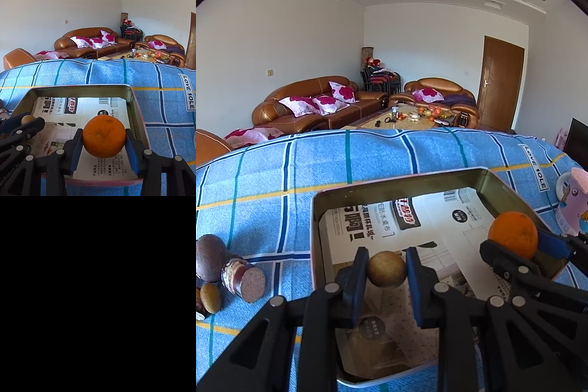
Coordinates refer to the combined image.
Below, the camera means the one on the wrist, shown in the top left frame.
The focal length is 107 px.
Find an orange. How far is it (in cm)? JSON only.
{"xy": [104, 136], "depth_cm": 9.4}
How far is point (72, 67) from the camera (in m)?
0.234
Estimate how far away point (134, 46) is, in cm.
288.9
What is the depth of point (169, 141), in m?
0.143
